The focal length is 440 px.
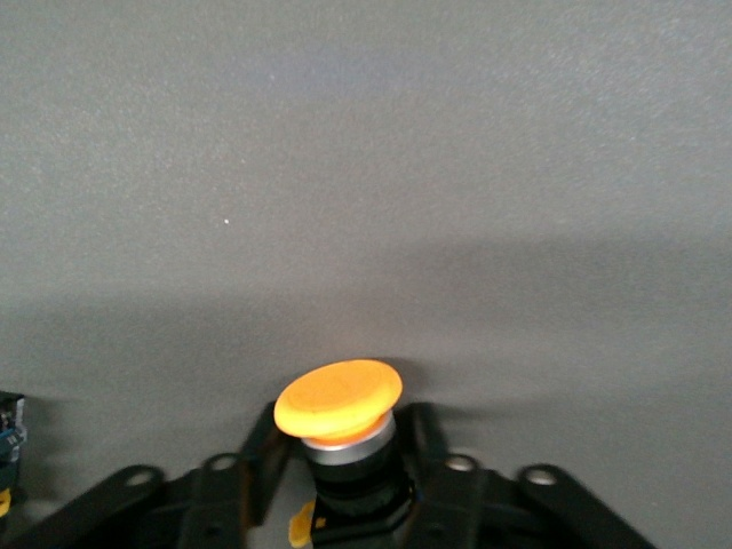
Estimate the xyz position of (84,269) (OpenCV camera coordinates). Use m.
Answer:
(-0.097, -0.002, 0.149)

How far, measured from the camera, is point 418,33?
13.6cm

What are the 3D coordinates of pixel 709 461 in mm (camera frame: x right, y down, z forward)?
(120, 65, 154)

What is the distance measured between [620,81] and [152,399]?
18.8 centimetres

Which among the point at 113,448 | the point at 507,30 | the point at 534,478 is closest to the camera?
the point at 534,478

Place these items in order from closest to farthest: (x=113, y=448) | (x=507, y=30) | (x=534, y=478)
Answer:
(x=534, y=478), (x=507, y=30), (x=113, y=448)

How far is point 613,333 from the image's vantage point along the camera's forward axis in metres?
0.148

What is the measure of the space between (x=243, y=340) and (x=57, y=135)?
90 millimetres

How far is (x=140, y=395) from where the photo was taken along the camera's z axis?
0.156 m

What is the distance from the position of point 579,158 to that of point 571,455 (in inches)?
4.02

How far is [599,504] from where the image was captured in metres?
0.096

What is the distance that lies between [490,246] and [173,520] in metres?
0.117

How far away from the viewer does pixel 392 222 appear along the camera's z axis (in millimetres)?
145

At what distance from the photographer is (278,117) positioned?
0.461 feet

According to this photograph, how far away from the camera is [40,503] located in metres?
0.163

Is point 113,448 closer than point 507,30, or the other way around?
point 507,30

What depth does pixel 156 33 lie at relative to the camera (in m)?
0.137

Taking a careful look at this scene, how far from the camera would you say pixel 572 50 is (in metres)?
0.135

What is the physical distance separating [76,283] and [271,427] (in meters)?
0.083

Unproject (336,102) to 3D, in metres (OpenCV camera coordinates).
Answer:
(-0.010, -0.055, 0.139)

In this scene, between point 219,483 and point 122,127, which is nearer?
point 219,483

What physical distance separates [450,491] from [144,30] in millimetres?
159
